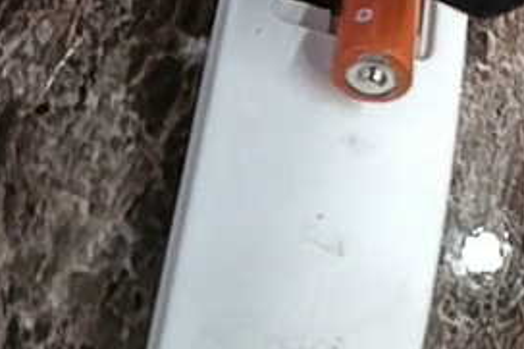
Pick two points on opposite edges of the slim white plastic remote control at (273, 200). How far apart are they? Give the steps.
Actual size ≈ 3.6 cm
Edge pixels: (182, 182), (443, 235)
Apparent size = √((443 − 182)² + (235 − 182)²) = 266 px
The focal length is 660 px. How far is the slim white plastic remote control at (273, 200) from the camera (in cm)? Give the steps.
Depth = focal length × actual size / apparent size = 660 × 3.6 / 266 = 8.9 cm
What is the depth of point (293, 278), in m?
0.082
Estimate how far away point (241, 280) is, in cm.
8.1
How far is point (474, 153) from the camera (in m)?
0.109
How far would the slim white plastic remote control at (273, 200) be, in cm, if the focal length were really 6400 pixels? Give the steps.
Depth = focal length × actual size / apparent size = 6400 × 3.6 / 266 = 86.6 cm
